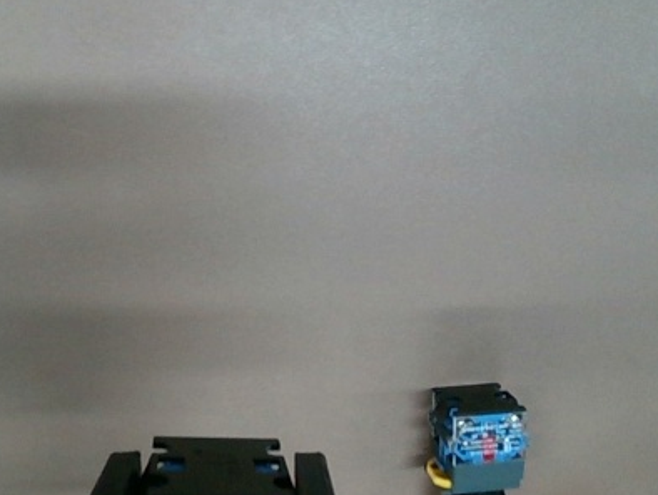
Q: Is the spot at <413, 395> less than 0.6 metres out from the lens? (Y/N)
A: Y
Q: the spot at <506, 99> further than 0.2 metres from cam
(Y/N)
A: Y
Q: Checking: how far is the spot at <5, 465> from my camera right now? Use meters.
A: ~0.278 metres
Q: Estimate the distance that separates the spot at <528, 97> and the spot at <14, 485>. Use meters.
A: ~0.285 metres
